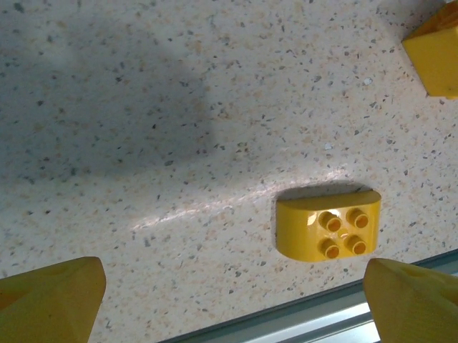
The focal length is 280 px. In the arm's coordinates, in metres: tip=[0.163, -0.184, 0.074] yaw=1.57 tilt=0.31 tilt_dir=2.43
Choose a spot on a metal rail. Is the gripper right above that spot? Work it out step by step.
Metal rail: at (300, 325)
Where the gripper would land: (209, 205)
Offset right in the image ≈ 0.059 m
Offset up in the image ≈ -0.089 m
Image right, in the arm's axes = (cos(yaw), sin(yaw)) = (cos(1.57), sin(1.57)) = (0.001, 1.000)
Image up, in the arm's axes = (-sin(yaw), cos(yaw)) = (-1.000, 0.001)
Move = offset right · image right + offset up · image up = 0.059 · (0.001, 1.000) + (-0.089) · (-1.000, 0.001) = (0.089, 0.059) m
New position = tip + move = (0.163, -0.184) + (0.089, 0.059) = (0.252, -0.125) m
Length of the move = √(0.089² + 0.059²) = 0.107 m
Lined up (within 0.02 m)? 0.107 ≥ 0.02, so no
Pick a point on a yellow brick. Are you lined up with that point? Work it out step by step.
Yellow brick: at (328, 225)
Where the gripper would land: (209, 205)
Offset right in the image ≈ 0.060 m
Offset up in the image ≈ -0.008 m
Image right, in the arm's axes = (cos(yaw), sin(yaw)) = (cos(1.57), sin(1.57)) = (0.001, 1.000)
Image up, in the arm's axes = (-sin(yaw), cos(yaw)) = (-1.000, 0.001)
Move = offset right · image right + offset up · image up = 0.060 · (0.001, 1.000) + (-0.008) · (-1.000, 0.001) = (0.008, 0.060) m
New position = tip + move = (0.163, -0.184) + (0.008, 0.060) = (0.171, -0.124) m
Length of the move = √(0.008² + 0.060²) = 0.061 m
Lined up (within 0.02 m)? 0.061 ≥ 0.02, so no
